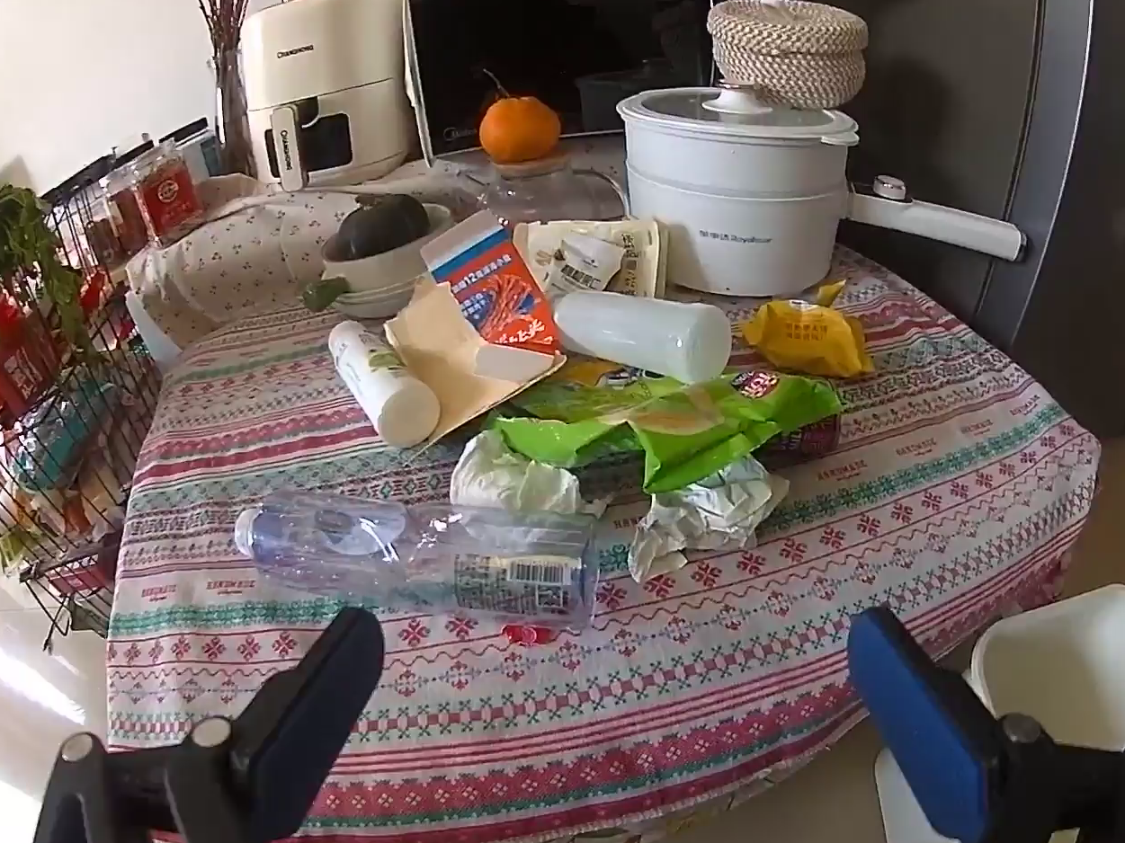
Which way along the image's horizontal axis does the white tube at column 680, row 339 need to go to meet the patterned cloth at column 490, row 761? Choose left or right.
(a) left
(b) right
a
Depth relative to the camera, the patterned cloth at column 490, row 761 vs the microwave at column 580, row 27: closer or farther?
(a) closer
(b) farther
a
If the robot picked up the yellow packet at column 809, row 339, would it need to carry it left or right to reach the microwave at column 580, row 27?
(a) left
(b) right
a
